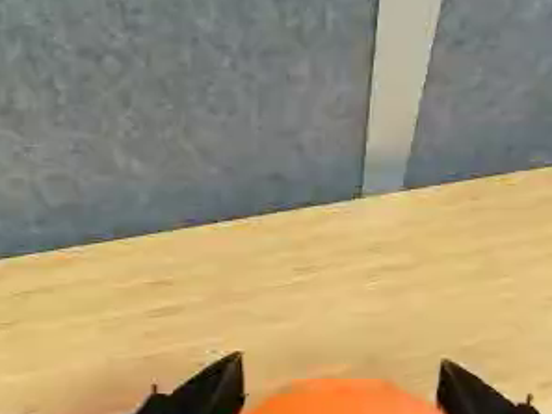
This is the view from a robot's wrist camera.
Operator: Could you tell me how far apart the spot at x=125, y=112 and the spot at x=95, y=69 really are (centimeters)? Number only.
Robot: 3.3
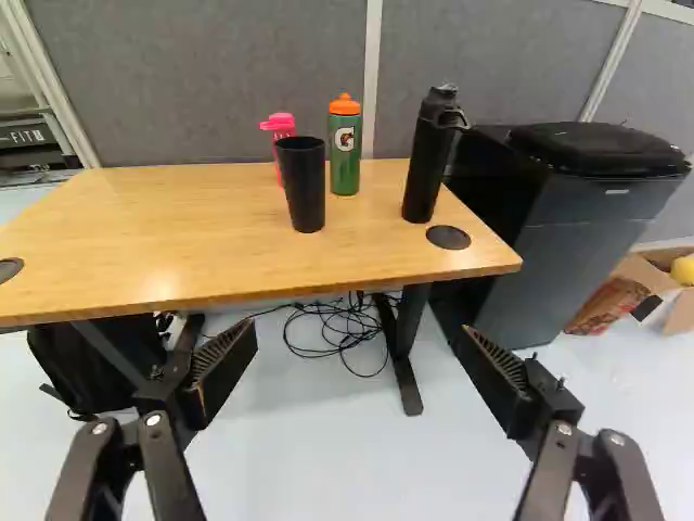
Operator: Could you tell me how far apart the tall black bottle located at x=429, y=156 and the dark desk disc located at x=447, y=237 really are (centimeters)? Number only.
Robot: 16.5
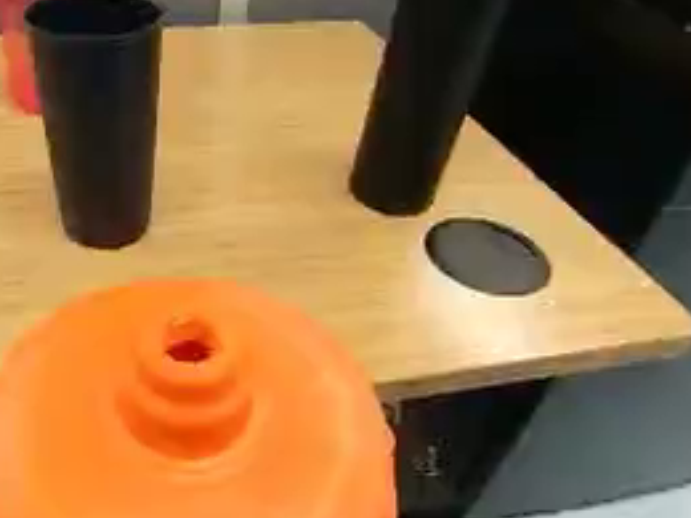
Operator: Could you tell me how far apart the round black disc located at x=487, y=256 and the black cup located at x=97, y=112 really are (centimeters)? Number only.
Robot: 32.0
